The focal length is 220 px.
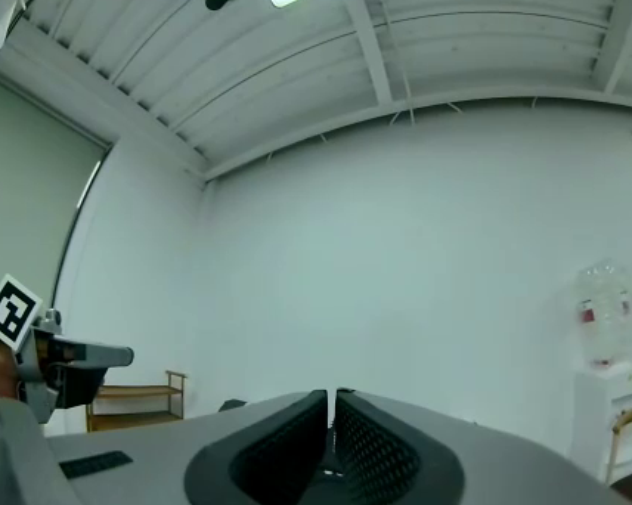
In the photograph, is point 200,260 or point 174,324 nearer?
point 174,324

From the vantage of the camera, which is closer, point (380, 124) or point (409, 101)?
point (409, 101)

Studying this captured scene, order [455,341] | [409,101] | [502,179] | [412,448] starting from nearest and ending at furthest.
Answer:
[412,448] → [455,341] → [502,179] → [409,101]

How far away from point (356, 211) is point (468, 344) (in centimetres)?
106.2

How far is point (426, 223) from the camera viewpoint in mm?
1258

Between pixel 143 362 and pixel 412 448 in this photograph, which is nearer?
pixel 412 448

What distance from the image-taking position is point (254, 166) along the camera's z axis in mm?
2266

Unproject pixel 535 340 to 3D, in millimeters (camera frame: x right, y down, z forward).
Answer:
(1089, 413, 761)

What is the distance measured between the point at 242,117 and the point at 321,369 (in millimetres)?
2149

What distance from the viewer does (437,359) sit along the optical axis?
95.9 centimetres

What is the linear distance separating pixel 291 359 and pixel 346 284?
0.593m

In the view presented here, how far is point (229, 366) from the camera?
151.3cm

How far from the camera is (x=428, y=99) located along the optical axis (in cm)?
139.5

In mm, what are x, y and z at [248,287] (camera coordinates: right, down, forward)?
(-523, 263, 1694)

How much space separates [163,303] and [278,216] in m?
1.265

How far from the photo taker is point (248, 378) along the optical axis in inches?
55.24

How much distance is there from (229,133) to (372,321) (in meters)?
2.121

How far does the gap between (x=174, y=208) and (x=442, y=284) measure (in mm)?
2360

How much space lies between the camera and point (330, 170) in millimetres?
1761

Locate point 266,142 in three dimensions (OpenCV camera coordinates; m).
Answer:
(-0.463, -1.019, 1.984)

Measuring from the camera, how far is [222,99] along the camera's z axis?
1.703 m

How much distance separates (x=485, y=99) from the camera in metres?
1.385

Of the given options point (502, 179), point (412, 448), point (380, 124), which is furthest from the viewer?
point (380, 124)
